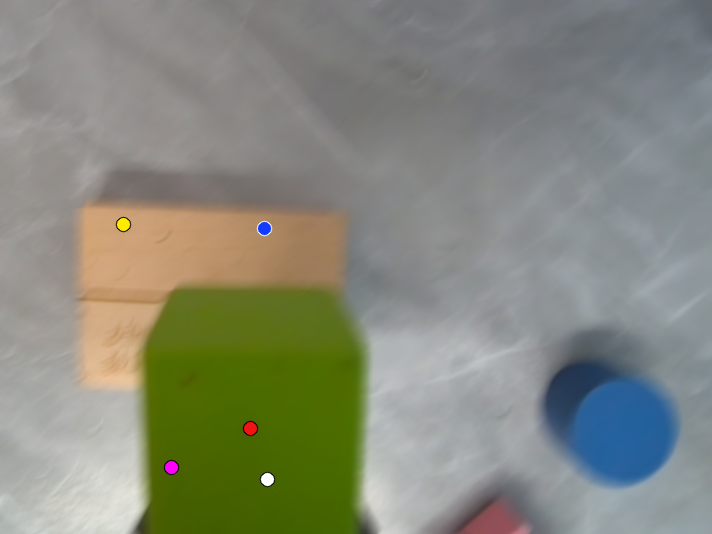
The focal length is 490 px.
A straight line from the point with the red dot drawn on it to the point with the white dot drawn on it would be 7 millimetres long.
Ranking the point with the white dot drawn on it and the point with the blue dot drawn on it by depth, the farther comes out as the point with the blue dot drawn on it.
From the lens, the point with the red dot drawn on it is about 65 millimetres away.
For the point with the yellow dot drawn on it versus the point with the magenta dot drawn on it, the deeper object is the point with the yellow dot drawn on it.
